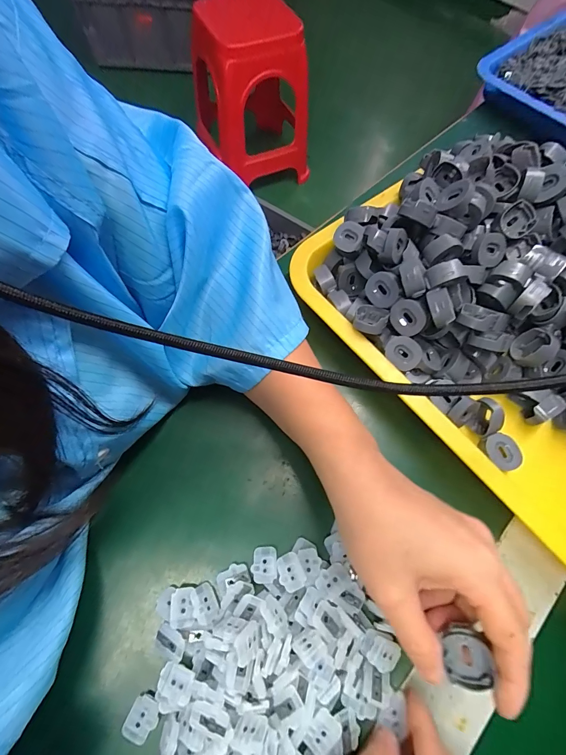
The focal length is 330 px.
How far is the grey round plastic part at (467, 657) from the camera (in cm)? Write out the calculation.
Edge pixels: (468, 624), (468, 690)
True size ~ 3.6 cm
Size in pixels = 690 - 624 = 66 px
Depth = focal length * true size / size in pixels = 330 * 3.6 / 66 = 18.0 cm
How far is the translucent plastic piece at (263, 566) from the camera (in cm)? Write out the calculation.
Edge pixels: (264, 546), (264, 585)
True size ~ 2.7 cm
Size in pixels = 585 - 546 = 39 px
Depth = focal length * true size / size in pixels = 330 * 2.7 / 39 = 22.8 cm
